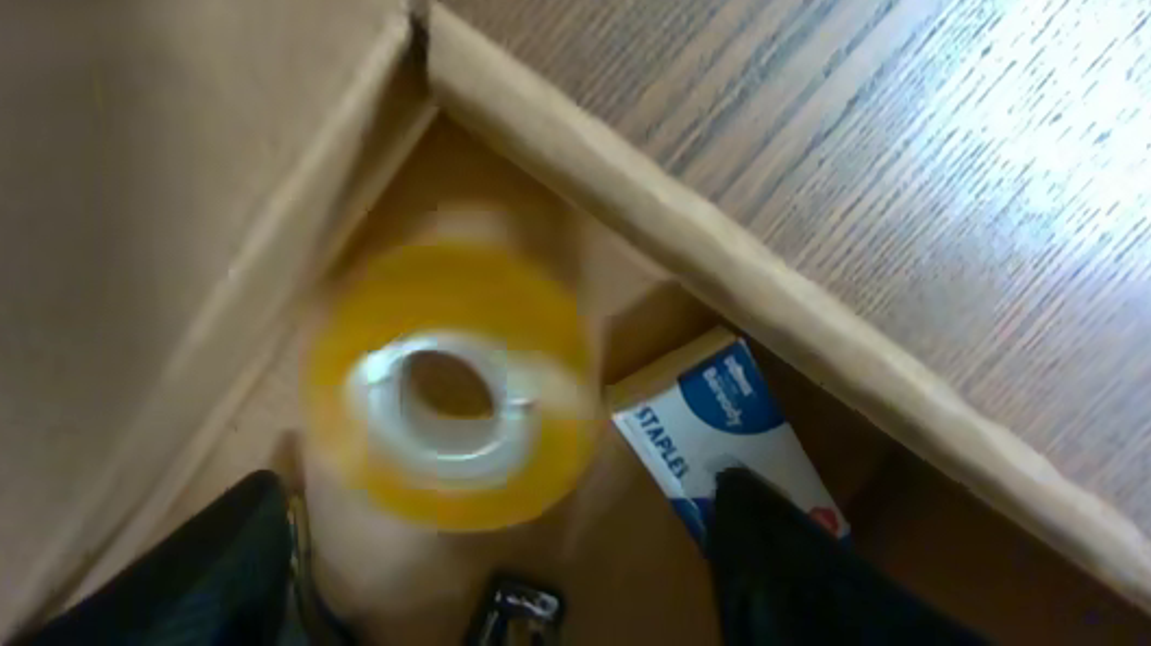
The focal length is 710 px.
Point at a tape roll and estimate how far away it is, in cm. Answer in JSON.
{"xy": [451, 399], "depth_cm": 14.0}
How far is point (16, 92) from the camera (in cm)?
13.9
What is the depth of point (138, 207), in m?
0.145
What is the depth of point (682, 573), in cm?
16.7
